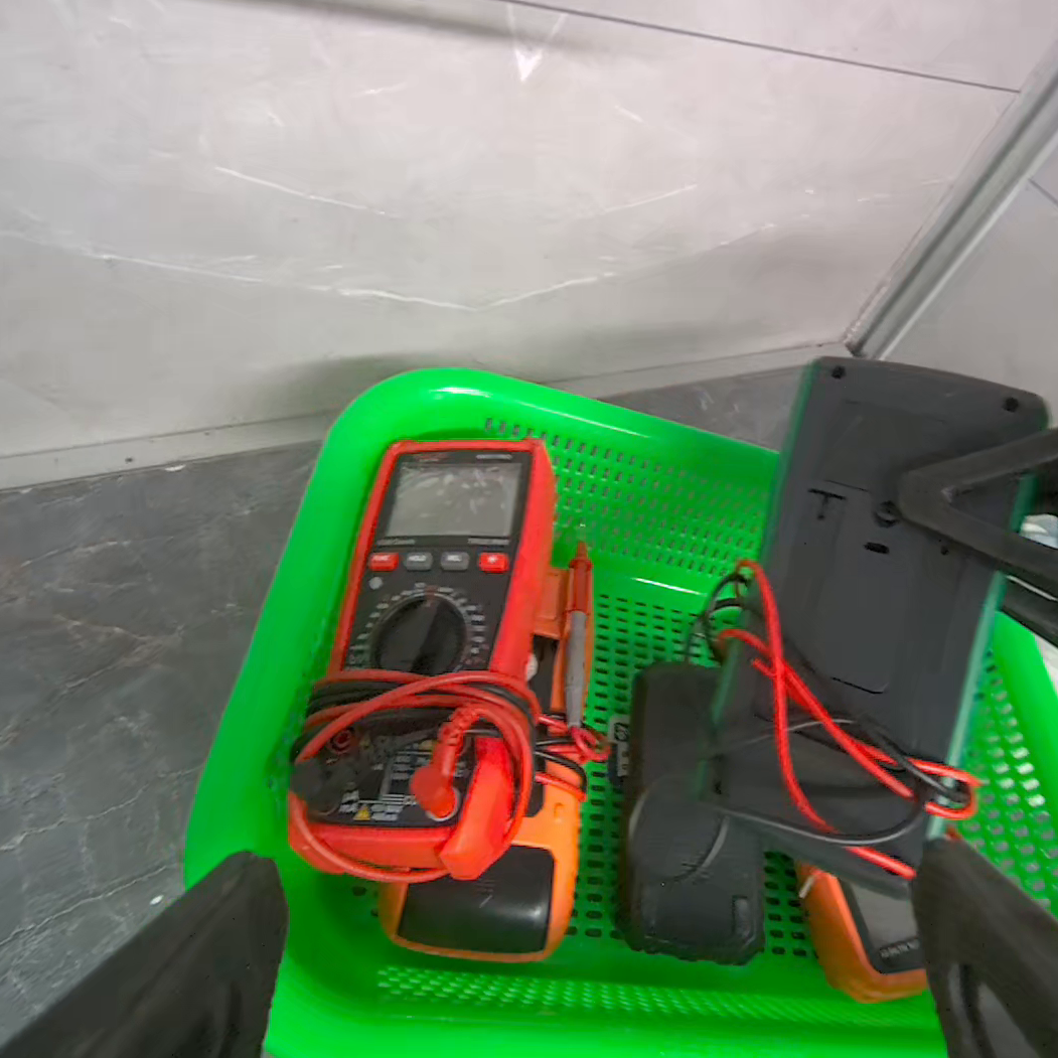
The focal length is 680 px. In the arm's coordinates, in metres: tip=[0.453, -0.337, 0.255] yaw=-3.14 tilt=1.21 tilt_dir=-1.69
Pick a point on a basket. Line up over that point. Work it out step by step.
Basket: pixel (616, 1021)
Spot straight below the gripper: (448, 1021)
Offset right in the picture ~ 0.055 m
Offset up in the picture ~ 0.003 m
Picture right, in the arm's axes = (cos(yaw), sin(yaw)) = (cos(-3.14), sin(-3.14)) = (-1.000, -0.002)
Picture up, in the arm's axes = (-sin(yaw), cos(yaw)) = (0.002, -1.000)
Move = offset right * picture right + offset up * picture up = 0.055 * (-1.000, -0.002) + 0.003 * (0.002, -1.000) = (-0.055, -0.003) m
Goal = tip + move = (0.453, -0.337) + (-0.055, -0.003) = (0.398, -0.340) m
Distance to move = sqrt((-0.055)**2 + (-0.003)**2) = 0.055 m
Already lined up (within 0.02 m)? 0.055 >= 0.02, so no
